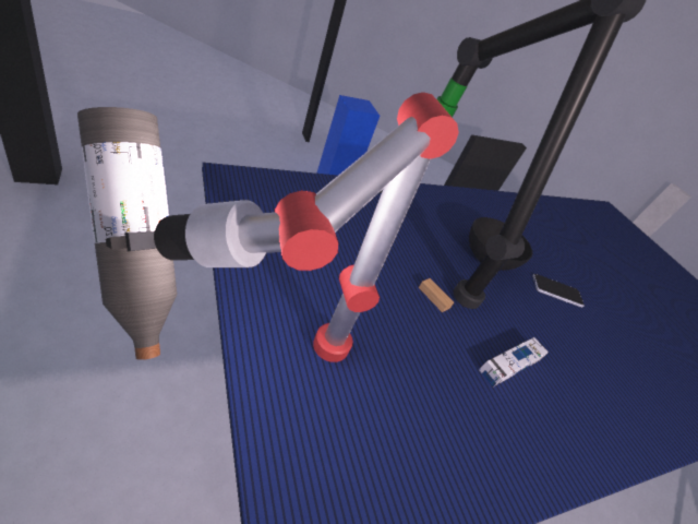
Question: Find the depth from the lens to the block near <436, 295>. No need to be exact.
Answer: About 993 millimetres.

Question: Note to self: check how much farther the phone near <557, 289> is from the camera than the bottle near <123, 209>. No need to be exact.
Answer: About 725 millimetres.

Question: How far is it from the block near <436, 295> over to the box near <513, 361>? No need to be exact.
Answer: About 226 millimetres.

